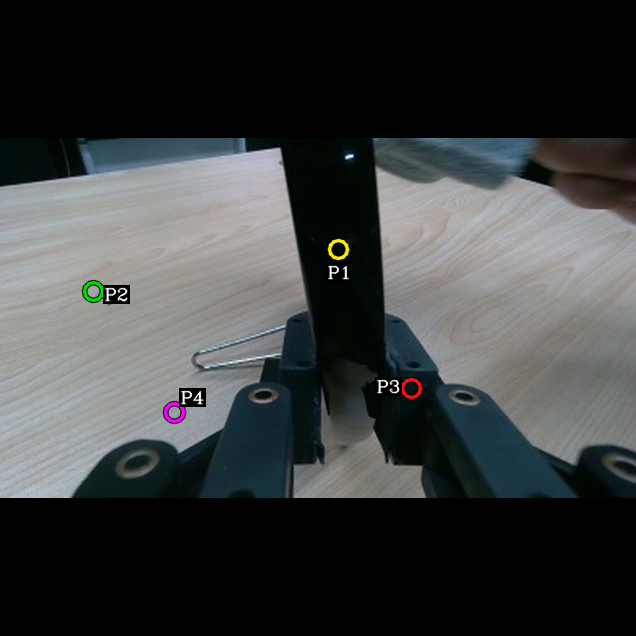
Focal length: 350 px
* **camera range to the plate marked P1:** 6.4 centimetres
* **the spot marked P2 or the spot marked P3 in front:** The spot marked P3
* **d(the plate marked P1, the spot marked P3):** 3.3 centimetres
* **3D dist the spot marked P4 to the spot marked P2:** 13.3 centimetres
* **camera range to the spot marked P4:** 17.5 centimetres
